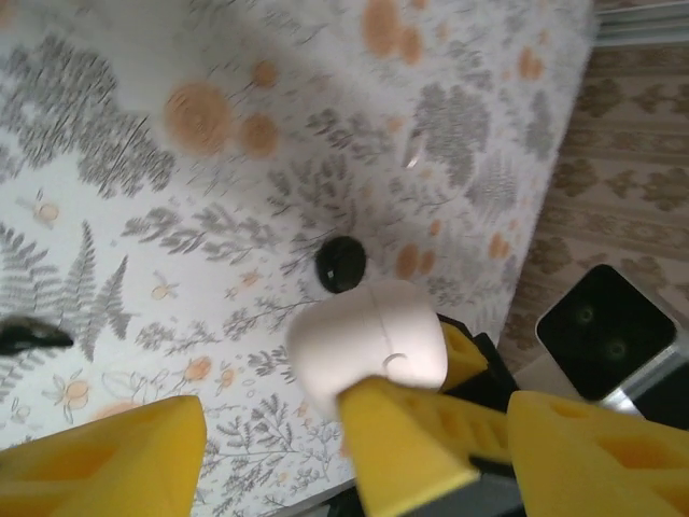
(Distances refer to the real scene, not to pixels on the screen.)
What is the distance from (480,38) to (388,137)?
0.573 feet

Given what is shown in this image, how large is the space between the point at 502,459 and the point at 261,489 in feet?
1.015

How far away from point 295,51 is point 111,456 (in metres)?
0.268

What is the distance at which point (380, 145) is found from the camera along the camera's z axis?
1.189ft

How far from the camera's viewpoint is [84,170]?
0.675 feet

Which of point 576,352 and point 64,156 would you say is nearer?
point 576,352

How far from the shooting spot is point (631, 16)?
0.675 meters

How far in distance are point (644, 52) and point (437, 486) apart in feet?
2.762

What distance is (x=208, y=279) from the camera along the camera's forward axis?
27.3cm

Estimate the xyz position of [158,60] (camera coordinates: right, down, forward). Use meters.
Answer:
(-0.099, -0.104, 0.217)

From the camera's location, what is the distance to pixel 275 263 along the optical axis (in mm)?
311

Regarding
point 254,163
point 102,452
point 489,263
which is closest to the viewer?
point 102,452

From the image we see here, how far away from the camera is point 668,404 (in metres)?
0.138

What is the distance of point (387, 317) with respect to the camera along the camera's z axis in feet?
0.370

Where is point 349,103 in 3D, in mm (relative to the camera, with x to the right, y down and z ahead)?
(1, -120, 323)

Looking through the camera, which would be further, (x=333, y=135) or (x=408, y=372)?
(x=333, y=135)

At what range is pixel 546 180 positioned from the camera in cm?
68.0

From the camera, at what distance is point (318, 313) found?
0.385 ft

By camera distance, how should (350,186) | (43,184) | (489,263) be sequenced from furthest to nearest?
(489,263), (350,186), (43,184)

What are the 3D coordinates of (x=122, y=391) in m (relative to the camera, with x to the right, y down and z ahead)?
(-0.136, 0.079, 0.250)

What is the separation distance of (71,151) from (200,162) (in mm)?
67

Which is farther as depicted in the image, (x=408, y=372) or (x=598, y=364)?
(x=598, y=364)

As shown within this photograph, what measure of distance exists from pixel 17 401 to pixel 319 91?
258 mm
